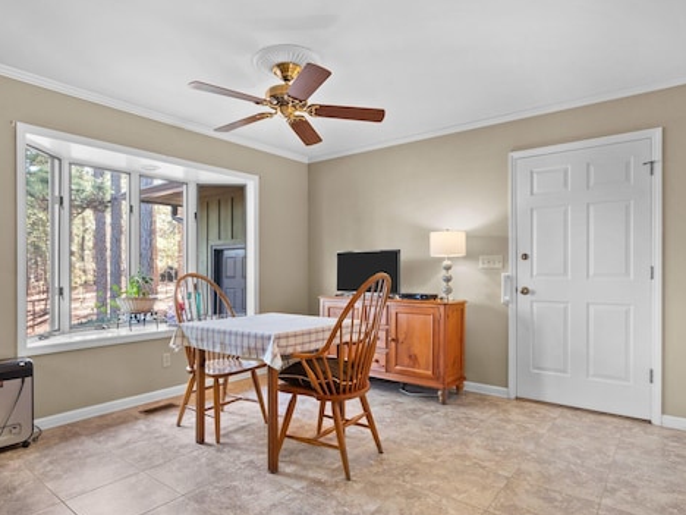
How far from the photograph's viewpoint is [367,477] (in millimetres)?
2372

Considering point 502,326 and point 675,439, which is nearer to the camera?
point 675,439

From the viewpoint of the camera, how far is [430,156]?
4.40 m

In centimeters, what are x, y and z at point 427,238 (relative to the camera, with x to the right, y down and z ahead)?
(80, -18, 441)

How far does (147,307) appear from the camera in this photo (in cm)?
388

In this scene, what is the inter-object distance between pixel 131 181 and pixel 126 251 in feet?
2.07

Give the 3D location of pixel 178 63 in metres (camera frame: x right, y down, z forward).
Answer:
(-1.07, -1.25, 2.93)

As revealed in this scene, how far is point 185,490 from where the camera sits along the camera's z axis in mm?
2202

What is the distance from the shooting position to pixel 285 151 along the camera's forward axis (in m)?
4.98

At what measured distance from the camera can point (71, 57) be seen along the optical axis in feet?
9.26

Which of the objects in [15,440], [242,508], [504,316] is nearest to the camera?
[242,508]

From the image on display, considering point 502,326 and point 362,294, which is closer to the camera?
point 362,294

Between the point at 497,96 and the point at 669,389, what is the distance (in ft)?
8.00

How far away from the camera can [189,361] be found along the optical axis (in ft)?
9.62

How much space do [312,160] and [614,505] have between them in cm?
419

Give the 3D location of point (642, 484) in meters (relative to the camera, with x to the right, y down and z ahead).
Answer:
(1.53, 1.17, 2.37)

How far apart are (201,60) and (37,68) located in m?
1.11

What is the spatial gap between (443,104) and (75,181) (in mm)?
3057

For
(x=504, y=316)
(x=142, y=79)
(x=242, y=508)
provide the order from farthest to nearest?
1. (x=504, y=316)
2. (x=142, y=79)
3. (x=242, y=508)

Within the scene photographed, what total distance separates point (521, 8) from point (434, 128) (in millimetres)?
1899

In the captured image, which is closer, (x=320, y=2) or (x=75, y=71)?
(x=320, y=2)

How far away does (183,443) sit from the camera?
110 inches

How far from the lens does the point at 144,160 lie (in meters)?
3.81
